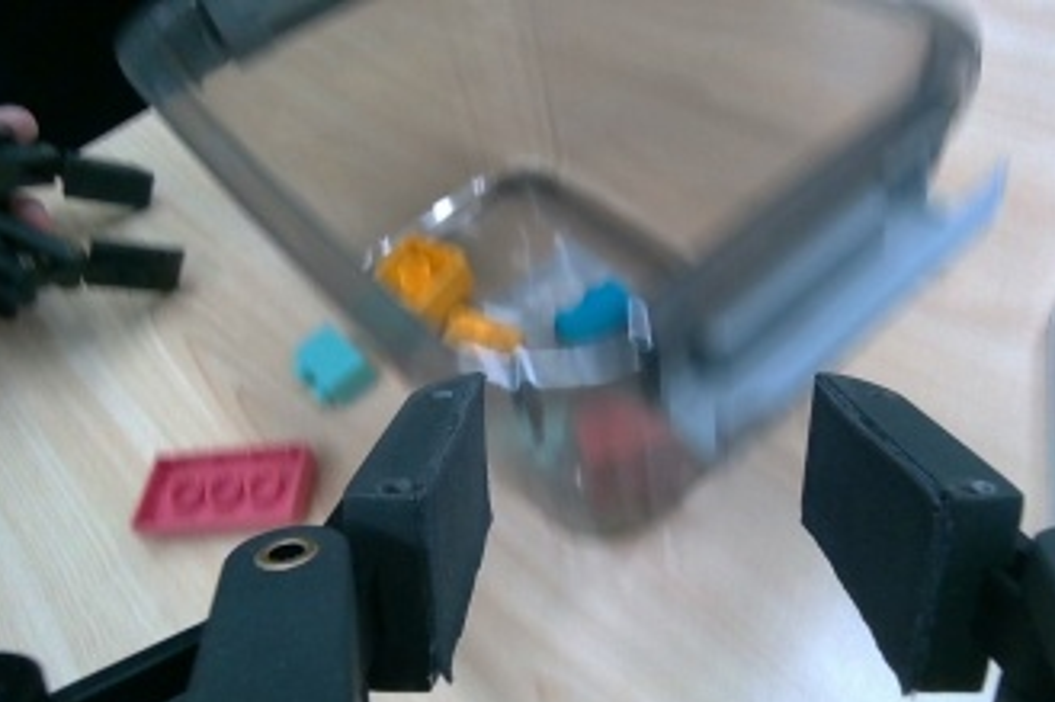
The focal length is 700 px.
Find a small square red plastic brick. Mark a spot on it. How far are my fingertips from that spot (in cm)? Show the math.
Where the fingertips would meet: at (646, 424), depth ≈ 11.2 cm
Small square red plastic brick: at (222, 488), depth ≈ 26.5 cm
Ahead = object depth − fingertip depth = 26.5 − 11.2 = 15.3 cm
Right of the fingertips ≈ -15.0 cm
Down from the fingertips ≈ 3.4 cm
Distance = √(ahead² + right² + down²) = √(15.3² + (-15.0)² + 3.4²) = 21.7 cm
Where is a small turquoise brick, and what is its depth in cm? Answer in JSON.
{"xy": [335, 373], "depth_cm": 28.2}
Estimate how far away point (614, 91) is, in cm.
29.4
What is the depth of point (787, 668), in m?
0.21
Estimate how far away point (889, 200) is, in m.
0.16
